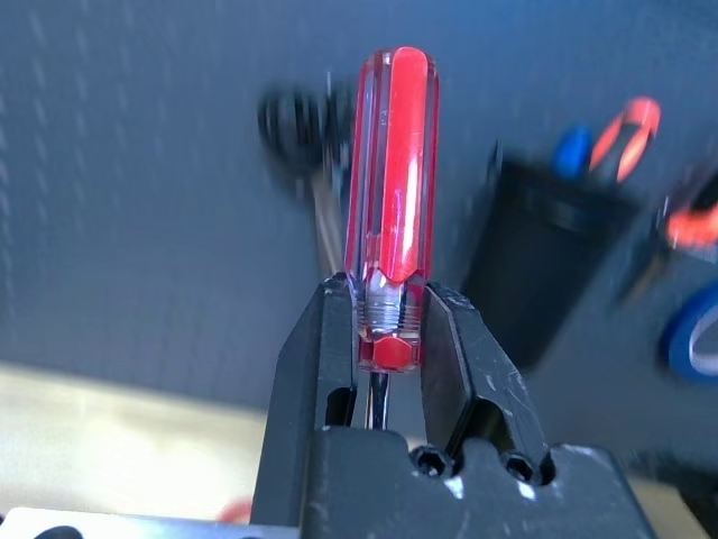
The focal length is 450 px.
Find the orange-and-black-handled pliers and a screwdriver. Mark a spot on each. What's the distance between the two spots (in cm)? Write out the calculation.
Orange-and-black-handled pliers: pixel (619, 148), depth ≈ 24.9 cm
Screwdriver: pixel (387, 257), depth ≈ 11.9 cm
Gap across the image ≈ 15.6 cm
Depth gap = 24.9 − 11.9 = 13.0 cm
Distance = √(gap across the image² + depth gap²) = √(15.6² + 13.0²) = 20.3 cm
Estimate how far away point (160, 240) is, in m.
0.318
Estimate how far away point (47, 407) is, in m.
0.376
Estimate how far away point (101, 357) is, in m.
0.364
